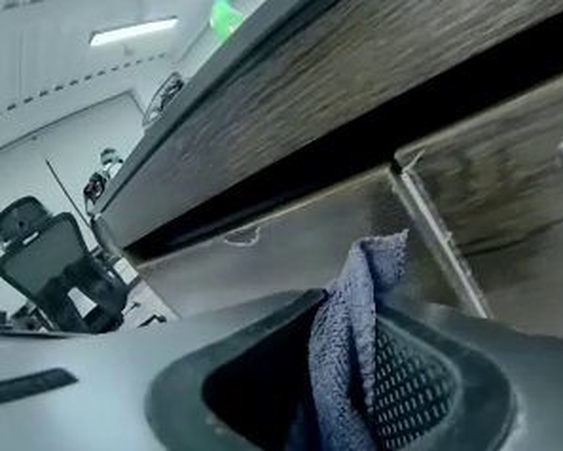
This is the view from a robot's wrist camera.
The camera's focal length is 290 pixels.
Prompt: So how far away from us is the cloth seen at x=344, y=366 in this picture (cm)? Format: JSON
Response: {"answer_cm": 9.5}

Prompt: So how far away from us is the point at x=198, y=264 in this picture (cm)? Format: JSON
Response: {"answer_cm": 28.4}

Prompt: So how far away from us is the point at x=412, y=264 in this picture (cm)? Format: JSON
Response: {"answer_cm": 15.9}

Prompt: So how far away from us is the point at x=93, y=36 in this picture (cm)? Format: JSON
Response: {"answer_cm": 233.6}

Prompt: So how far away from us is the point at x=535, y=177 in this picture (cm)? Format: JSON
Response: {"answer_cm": 9.5}

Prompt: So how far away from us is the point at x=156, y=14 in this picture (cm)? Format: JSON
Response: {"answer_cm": 296.9}

